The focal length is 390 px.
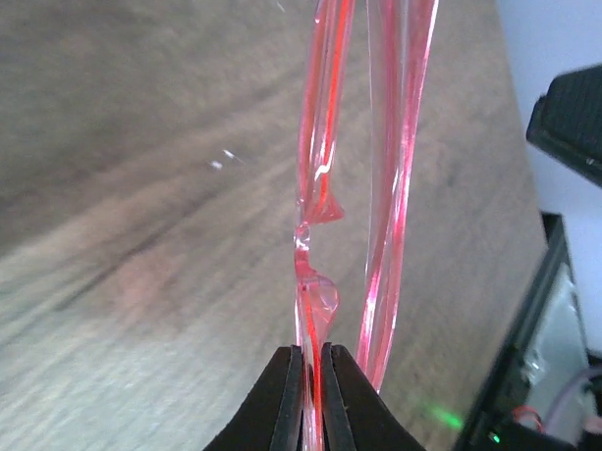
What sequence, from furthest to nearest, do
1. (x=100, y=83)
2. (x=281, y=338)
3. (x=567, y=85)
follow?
1. (x=281, y=338)
2. (x=100, y=83)
3. (x=567, y=85)

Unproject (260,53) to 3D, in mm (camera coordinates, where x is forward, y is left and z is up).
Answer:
(185, 19, 83)

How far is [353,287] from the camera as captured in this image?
23.2 centimetres

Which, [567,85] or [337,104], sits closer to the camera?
[567,85]

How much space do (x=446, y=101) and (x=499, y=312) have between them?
218mm

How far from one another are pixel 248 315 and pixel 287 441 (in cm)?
13.1

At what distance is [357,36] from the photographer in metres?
0.23

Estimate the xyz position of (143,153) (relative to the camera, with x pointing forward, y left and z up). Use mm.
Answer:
(151, 61, 28)

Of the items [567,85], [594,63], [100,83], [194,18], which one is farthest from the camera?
[594,63]

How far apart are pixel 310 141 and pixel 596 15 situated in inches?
13.40

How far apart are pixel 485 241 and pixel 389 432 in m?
0.34

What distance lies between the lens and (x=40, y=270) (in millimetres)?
130

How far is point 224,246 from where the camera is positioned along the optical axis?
17.5cm

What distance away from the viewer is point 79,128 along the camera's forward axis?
0.14 m

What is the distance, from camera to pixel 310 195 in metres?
0.21

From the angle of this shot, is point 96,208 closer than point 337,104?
Yes

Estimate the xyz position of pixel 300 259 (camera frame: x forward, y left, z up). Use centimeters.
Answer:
(20.0, 0.0, -1.8)

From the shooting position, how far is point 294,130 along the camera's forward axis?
200 millimetres

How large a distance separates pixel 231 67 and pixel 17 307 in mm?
126

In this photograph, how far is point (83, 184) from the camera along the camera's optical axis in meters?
0.14

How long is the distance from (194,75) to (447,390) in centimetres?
30.1

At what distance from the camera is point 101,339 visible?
14.2cm

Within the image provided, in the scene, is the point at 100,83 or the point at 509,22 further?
the point at 509,22
